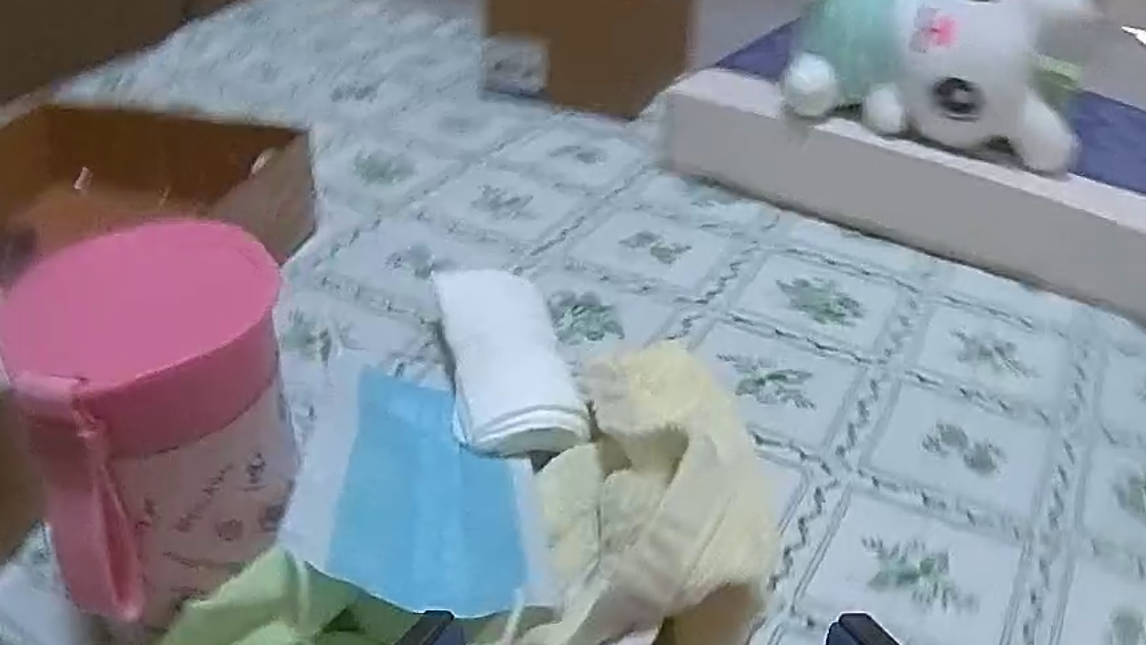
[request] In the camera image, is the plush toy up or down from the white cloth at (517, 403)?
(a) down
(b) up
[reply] b
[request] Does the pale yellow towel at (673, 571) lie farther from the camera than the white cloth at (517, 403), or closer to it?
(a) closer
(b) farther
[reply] a
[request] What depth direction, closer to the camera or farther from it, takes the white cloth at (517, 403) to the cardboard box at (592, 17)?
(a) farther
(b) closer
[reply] a
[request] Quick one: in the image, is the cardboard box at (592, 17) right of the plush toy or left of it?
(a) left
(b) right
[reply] a
